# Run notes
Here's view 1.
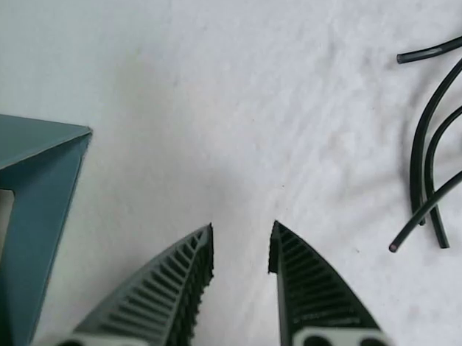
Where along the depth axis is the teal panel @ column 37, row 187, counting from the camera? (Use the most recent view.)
The depth is 8.3 in.
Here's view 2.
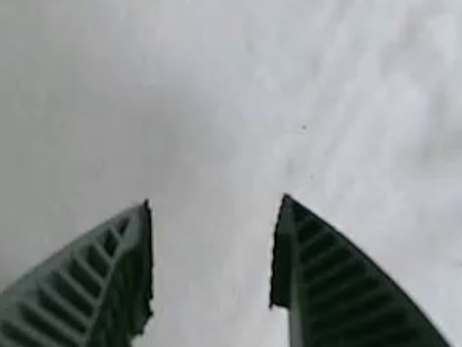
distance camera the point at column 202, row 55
The depth is 7.4 in.
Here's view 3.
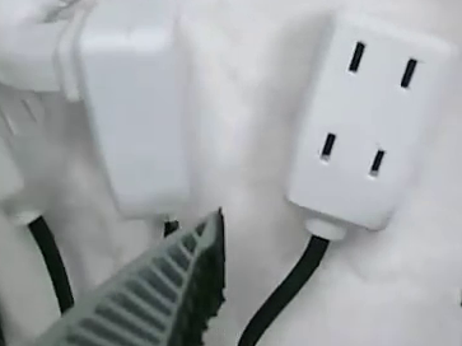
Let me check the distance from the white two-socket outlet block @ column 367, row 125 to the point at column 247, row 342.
Around 3.2 in.
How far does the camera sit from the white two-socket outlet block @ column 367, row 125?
Its depth is about 5.2 in.
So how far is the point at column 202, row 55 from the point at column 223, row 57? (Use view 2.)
Around 0.2 in.
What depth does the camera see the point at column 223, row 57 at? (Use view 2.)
Around 7.3 in.
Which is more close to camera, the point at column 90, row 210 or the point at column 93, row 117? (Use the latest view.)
The point at column 93, row 117, it seems.
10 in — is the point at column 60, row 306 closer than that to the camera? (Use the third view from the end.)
yes
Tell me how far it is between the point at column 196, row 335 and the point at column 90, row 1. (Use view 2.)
Best guess: 3.7 in.
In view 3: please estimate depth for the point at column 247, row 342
Estimated at 7.0 in.
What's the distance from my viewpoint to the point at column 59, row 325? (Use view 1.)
7.5 in from the camera.
